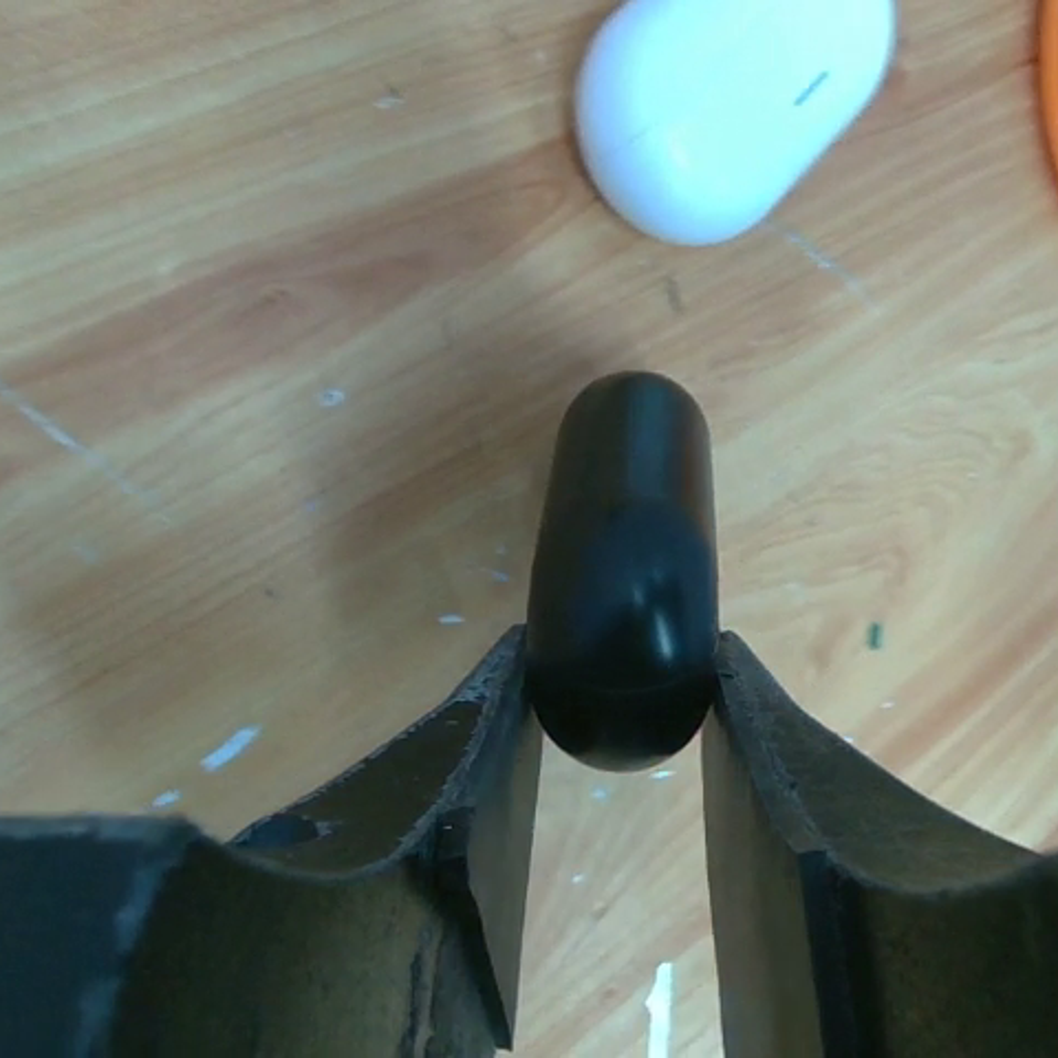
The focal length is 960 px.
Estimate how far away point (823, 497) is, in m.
0.197
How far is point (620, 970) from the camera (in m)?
0.183
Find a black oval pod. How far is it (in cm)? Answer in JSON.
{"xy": [624, 571], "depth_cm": 11.8}
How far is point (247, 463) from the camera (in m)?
0.137
